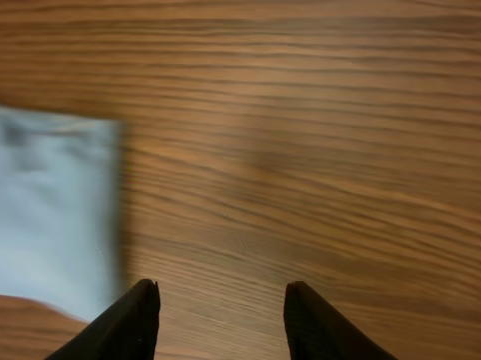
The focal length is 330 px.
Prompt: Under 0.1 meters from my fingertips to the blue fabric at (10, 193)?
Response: No.

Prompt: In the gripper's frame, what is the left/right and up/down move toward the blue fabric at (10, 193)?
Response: Left 0.176 meters / down 0.052 meters.

